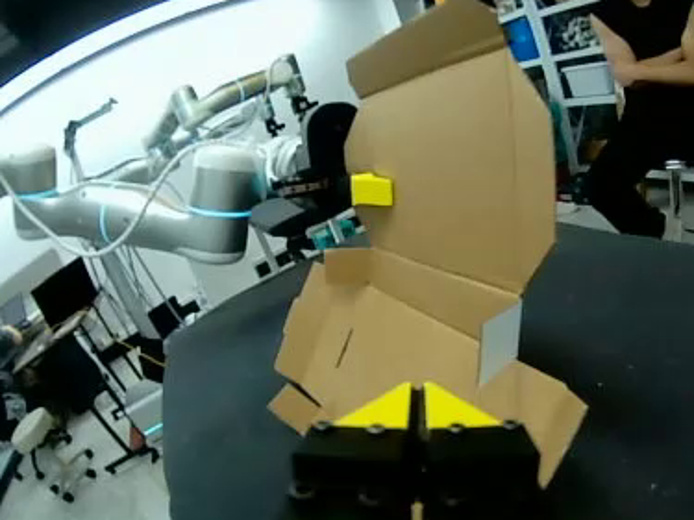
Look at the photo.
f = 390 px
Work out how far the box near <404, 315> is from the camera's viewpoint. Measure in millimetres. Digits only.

327

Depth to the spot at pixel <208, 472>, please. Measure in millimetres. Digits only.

368

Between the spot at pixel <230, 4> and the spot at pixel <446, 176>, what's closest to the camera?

spot at pixel <446, 176>

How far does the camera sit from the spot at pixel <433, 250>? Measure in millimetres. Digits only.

274

